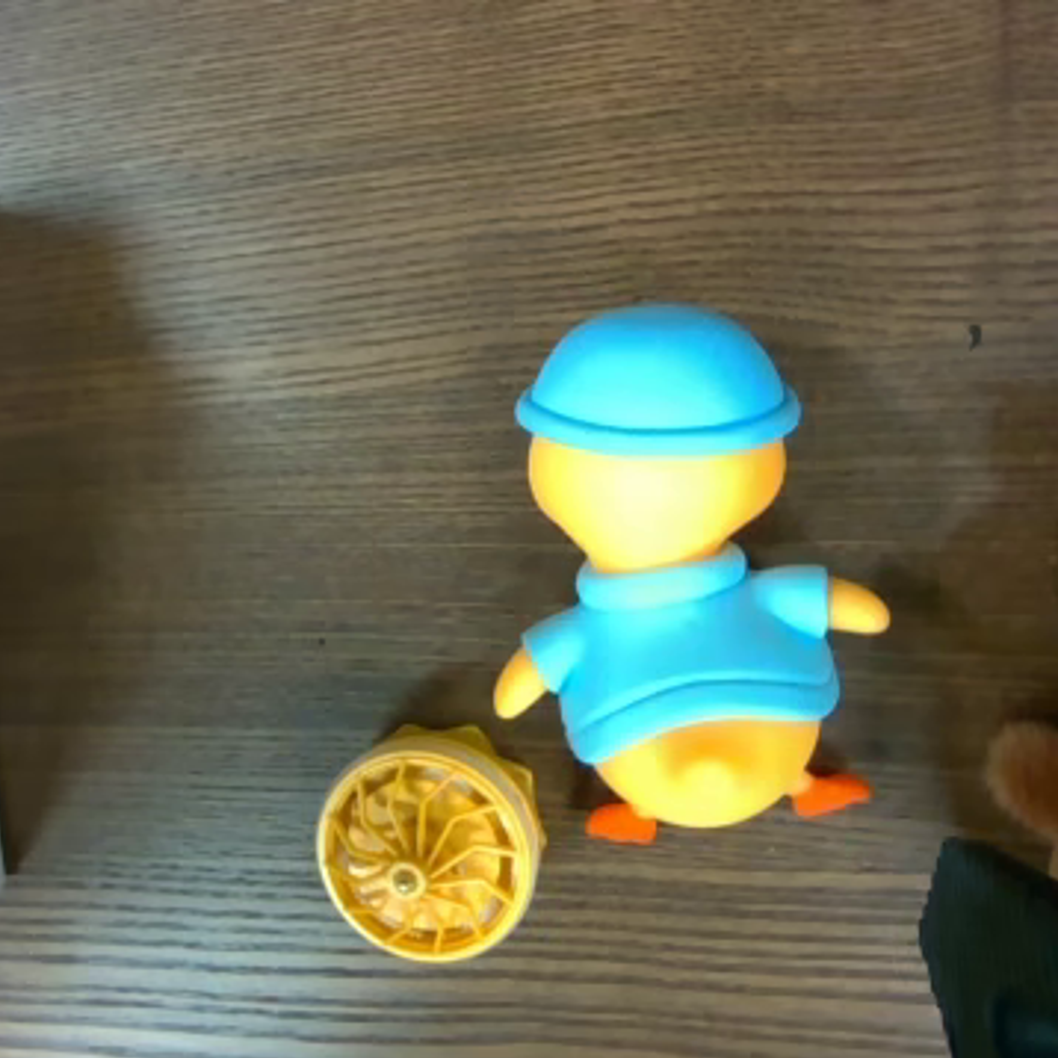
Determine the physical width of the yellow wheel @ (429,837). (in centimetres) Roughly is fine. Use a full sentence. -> The real-world width of the yellow wheel @ (429,837) is close to 5 centimetres.
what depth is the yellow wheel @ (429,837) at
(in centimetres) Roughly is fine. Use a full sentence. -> The yellow wheel @ (429,837) has a depth from the camera of 21 centimetres.
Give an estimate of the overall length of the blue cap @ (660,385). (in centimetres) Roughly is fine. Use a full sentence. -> The longest visible dimension of the blue cap @ (660,385) is 5 centimetres.
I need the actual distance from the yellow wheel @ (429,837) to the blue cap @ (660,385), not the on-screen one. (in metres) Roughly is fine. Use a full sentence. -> distance from the yellow wheel @ (429,837) to the blue cap @ (660,385) is roughly 0.11 metres
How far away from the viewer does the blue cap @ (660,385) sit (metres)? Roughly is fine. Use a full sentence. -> From where the picture was taken, the blue cap @ (660,385) is about 0.17 metres away.
